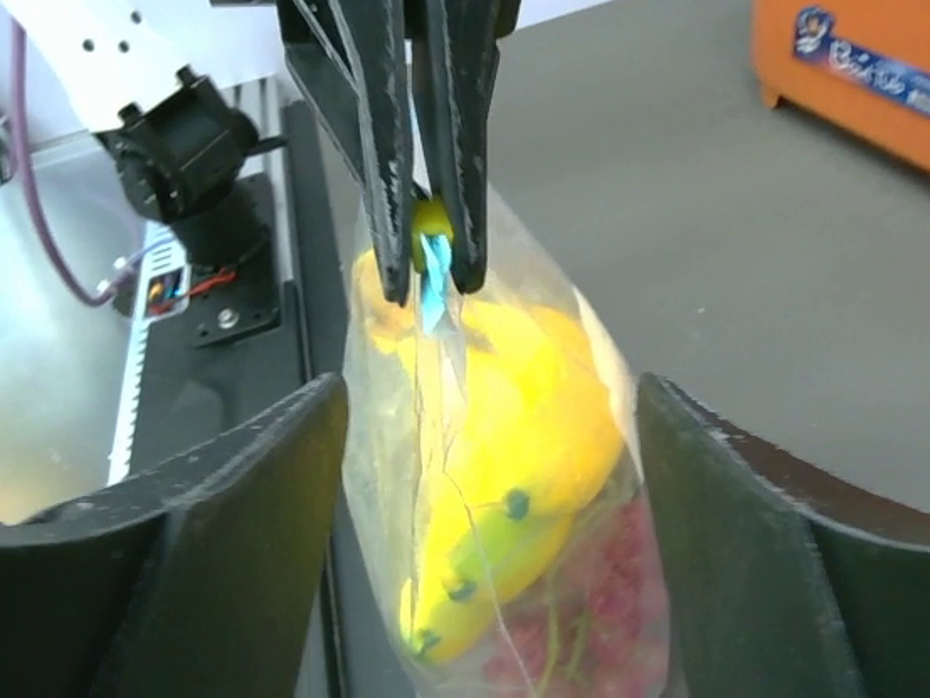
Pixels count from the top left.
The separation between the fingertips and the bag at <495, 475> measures 45 millimetres.
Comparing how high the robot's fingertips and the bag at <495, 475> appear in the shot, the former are higher.
